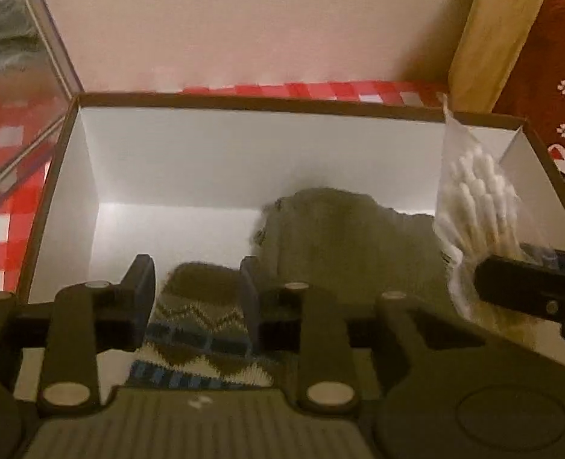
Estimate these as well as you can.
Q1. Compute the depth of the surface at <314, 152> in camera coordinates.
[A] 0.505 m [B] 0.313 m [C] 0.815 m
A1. [B] 0.313 m

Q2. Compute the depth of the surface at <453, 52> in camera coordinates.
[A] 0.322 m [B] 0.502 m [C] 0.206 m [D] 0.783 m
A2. [B] 0.502 m

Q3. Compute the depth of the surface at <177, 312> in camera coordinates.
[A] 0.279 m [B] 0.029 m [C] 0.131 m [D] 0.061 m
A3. [A] 0.279 m

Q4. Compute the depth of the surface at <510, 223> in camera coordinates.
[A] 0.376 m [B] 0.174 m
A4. [B] 0.174 m

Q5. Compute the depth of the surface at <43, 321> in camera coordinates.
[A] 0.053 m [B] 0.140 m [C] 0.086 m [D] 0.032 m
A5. [C] 0.086 m

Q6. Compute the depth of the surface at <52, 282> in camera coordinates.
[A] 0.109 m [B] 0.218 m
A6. [B] 0.218 m

